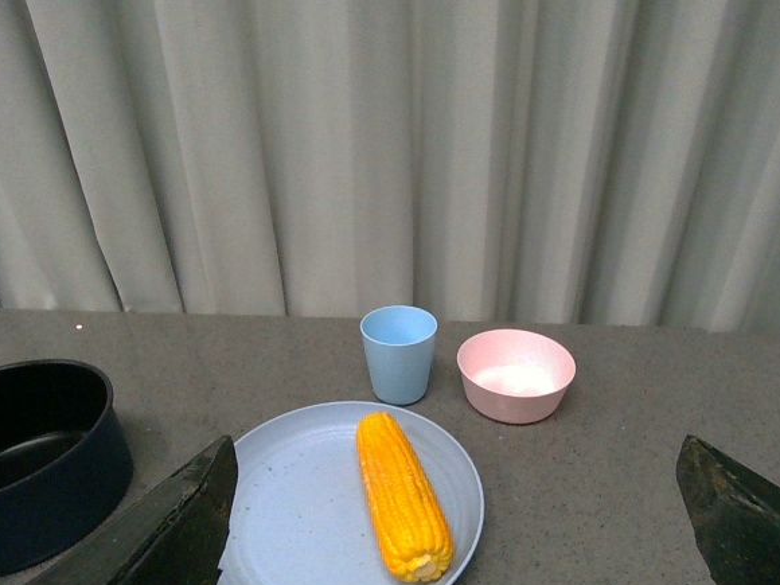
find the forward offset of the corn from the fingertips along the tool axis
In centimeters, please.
17.6 centimetres.
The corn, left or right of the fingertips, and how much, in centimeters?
Left 0.4 centimetres.
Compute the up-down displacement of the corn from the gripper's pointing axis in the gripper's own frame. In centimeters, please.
Down 23.1 centimetres.
